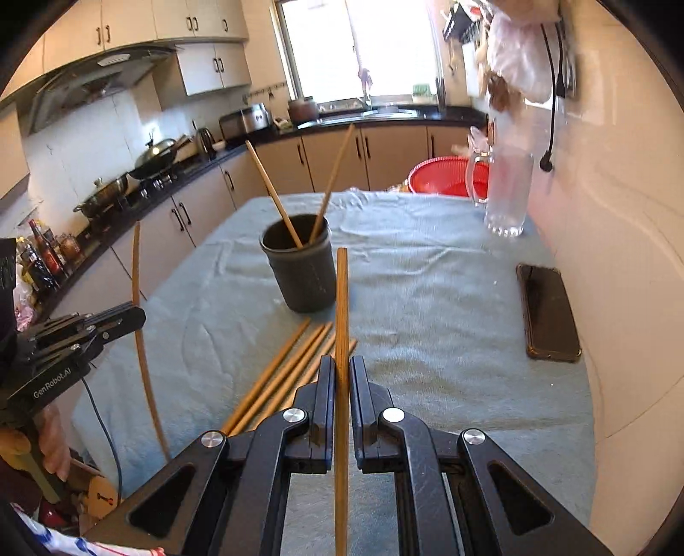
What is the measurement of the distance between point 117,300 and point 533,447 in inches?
49.47

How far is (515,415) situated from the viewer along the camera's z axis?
0.189 meters

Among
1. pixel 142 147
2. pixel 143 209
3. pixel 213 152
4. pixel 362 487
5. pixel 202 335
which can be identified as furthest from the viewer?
pixel 213 152

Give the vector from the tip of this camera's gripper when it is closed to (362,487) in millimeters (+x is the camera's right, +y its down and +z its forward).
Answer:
(20, 123, 47)

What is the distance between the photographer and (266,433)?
6.9 cm

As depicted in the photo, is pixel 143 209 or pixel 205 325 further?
pixel 143 209

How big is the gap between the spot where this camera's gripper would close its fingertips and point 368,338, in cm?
16.6

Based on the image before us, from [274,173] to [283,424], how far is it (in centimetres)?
179.1

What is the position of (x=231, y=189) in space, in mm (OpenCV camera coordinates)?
(-625, -624, 1368)

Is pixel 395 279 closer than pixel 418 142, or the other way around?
pixel 395 279

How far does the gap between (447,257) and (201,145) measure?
6.338 ft

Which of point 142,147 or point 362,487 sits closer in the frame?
point 362,487

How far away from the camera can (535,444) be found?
16.1 centimetres

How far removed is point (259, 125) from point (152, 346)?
64.80 inches

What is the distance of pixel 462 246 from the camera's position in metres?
0.382

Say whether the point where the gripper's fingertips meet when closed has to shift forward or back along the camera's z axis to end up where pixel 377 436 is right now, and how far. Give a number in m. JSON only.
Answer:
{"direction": "back", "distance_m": 0.057}

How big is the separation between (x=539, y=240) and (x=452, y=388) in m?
0.346

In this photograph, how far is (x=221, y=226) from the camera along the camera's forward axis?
0.587 m

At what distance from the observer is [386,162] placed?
134.1cm

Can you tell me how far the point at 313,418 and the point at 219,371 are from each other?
25.1cm

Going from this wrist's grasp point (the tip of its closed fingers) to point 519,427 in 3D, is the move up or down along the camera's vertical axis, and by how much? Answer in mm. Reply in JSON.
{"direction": "down", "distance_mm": 87}

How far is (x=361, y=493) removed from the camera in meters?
0.172

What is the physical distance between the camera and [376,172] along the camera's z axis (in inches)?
55.30

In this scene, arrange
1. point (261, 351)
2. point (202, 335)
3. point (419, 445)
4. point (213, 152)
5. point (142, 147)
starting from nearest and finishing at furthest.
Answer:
point (419, 445) → point (261, 351) → point (202, 335) → point (142, 147) → point (213, 152)

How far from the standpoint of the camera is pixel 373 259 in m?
0.391

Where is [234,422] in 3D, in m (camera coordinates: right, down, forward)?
(-0.105, 0.130, 0.233)

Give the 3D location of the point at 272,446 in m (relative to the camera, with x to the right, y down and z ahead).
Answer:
(-0.018, 0.043, 0.064)
